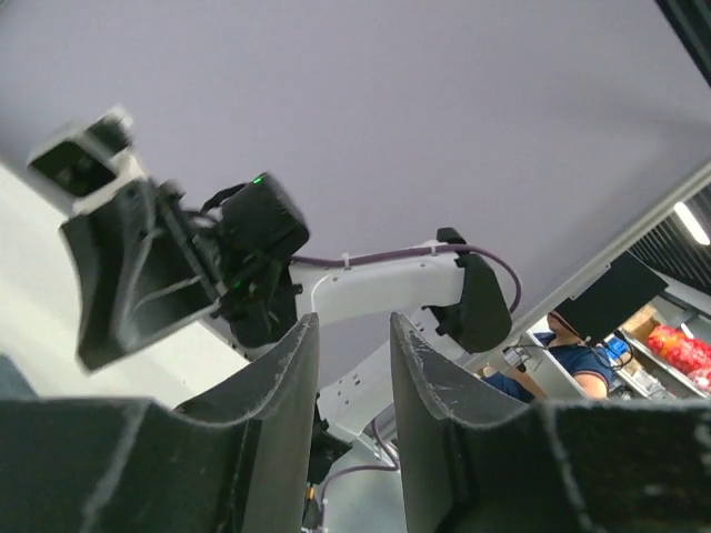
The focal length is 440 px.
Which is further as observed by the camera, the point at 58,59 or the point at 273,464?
the point at 58,59

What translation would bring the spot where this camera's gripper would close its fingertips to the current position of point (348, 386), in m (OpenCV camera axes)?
(-0.012, 0.130, 0.399)

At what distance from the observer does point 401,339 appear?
4.60 inches

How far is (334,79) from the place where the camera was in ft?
2.41

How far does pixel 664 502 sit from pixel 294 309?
0.40 meters

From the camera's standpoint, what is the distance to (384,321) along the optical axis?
876mm

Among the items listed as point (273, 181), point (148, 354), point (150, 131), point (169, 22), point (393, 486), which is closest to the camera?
point (273, 181)

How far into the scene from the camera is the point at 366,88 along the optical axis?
74.4 centimetres

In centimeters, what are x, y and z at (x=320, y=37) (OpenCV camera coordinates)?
(-6.4, -38.4, 71.1)

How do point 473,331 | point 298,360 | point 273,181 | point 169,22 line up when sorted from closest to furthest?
point 298,360, point 273,181, point 473,331, point 169,22

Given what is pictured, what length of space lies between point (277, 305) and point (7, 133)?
668 mm

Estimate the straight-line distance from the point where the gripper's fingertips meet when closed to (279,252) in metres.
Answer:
0.25

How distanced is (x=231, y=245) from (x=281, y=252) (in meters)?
0.04

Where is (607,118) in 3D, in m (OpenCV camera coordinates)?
(0.455, -0.279, 0.790)

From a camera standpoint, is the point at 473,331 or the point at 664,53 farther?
the point at 664,53

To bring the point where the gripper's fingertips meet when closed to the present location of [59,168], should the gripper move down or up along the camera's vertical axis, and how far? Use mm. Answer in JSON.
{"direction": "up", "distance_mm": 87}

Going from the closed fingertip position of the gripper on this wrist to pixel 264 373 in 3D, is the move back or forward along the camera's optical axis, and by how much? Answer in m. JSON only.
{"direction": "back", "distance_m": 0.058}

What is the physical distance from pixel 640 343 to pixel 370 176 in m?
4.33

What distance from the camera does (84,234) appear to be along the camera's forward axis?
0.28 metres

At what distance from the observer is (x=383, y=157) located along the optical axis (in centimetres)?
78.3

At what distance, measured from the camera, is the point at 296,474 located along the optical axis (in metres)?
0.09

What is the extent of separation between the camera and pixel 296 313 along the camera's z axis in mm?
421

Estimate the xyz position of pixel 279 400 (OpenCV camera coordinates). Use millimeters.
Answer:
(-14, 23, 77)

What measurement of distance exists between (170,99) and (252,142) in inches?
5.92

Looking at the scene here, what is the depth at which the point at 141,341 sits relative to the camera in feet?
0.78

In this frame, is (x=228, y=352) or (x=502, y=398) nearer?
(x=502, y=398)

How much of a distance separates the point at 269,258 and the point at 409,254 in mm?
157
